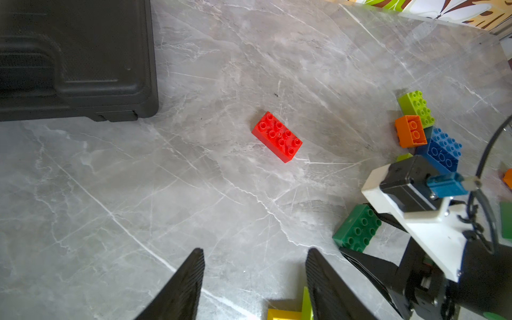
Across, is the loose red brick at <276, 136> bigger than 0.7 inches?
Yes
